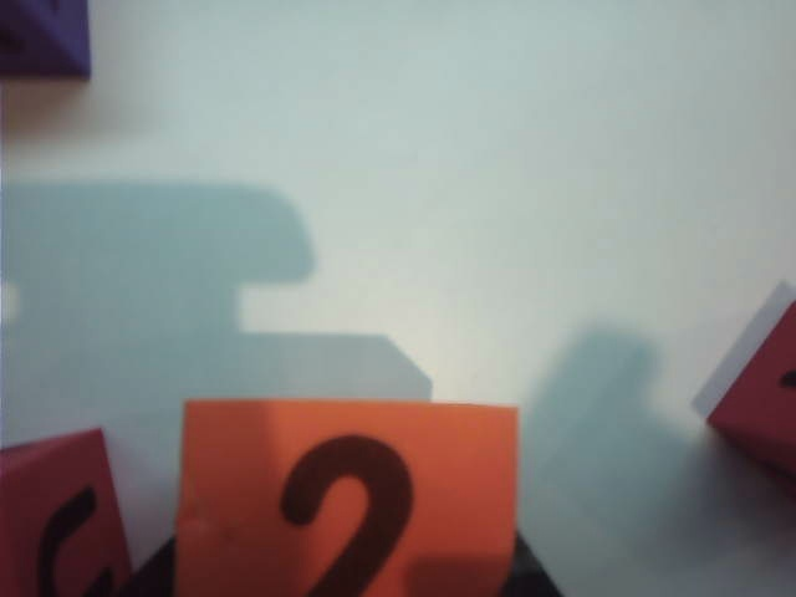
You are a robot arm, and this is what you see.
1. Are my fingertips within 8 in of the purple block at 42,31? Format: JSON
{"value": true}
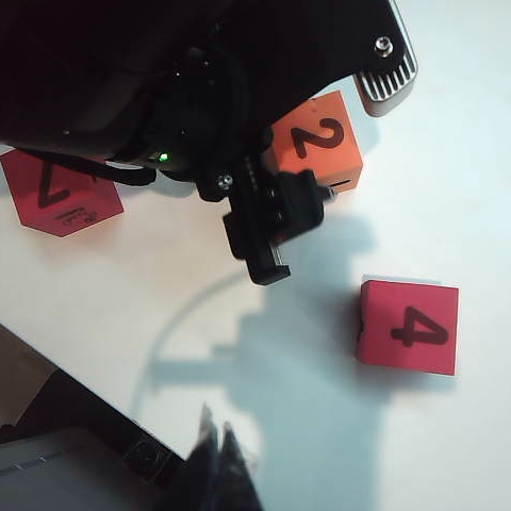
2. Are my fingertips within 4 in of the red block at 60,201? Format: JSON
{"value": false}
